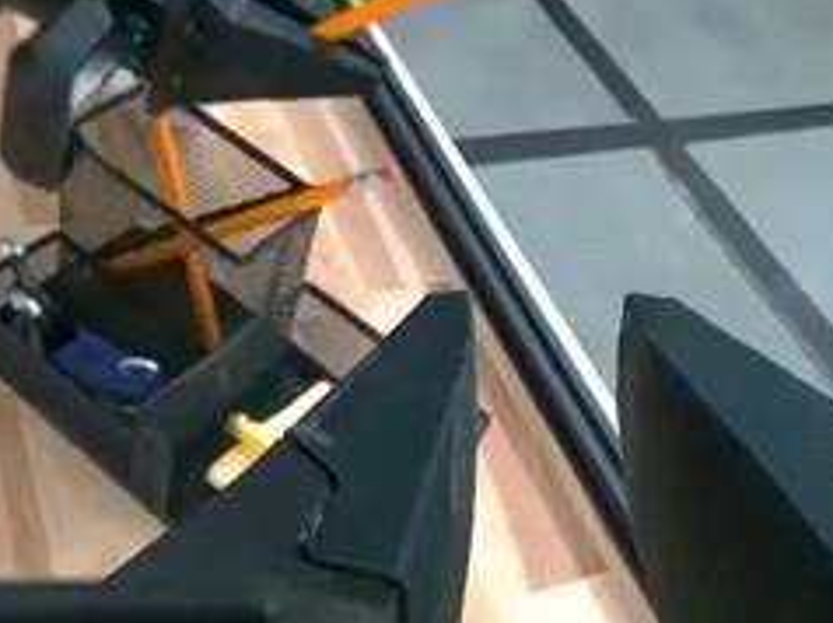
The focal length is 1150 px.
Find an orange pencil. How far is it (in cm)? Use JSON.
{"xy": [180, 197], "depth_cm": 48.6}
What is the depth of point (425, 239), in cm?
62.1
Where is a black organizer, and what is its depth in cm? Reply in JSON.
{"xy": [299, 341], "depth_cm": 53.5}
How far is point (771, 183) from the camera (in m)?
2.178
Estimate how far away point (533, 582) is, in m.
0.481
